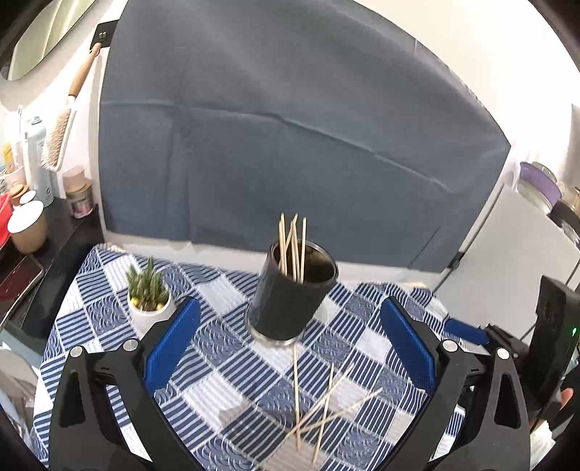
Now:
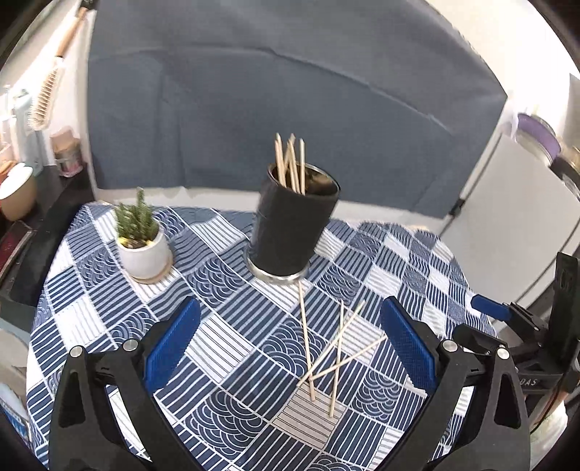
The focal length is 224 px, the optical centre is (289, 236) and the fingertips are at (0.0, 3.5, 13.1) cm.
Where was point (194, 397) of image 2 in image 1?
[195, 441]
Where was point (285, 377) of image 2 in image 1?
[275, 429]
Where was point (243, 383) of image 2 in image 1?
[238, 432]
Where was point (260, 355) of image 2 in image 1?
[254, 410]
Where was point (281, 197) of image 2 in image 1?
[281, 281]
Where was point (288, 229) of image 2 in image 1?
[286, 307]
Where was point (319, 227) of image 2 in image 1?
[315, 305]
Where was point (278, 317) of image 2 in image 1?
[272, 378]
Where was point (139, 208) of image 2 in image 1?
[150, 276]
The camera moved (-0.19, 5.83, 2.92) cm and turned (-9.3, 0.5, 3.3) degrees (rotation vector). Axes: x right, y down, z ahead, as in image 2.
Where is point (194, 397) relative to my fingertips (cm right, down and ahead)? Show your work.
Match in image 1: (195, 441)
Lens distortion: too large to triangulate
Estimated depth ≈ 19.0 cm
Right of the camera ≈ -11.0 cm
Down from the camera ≈ 18.6 cm
Offset = (right, down, depth) - fingertips = (-11.0, 18.6, 19.0) - (0.0, 3.5, 13.1) = (-11.0, 15.1, 5.9) cm
Is that point where the fingertips would close? no
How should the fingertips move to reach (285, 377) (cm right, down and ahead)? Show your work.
Match in image 1: (275, 429)
Lens distortion: too large to triangulate
Estimated depth ≈ 24.4 cm
Right of the camera ≈ -0.5 cm
Down from the camera ≈ 18.0 cm
Offset = (right, down, depth) - fingertips = (-0.5, 18.0, 24.4) - (0.0, 3.5, 13.1) = (-0.5, 14.5, 11.3) cm
Is that point where the fingertips would close? no
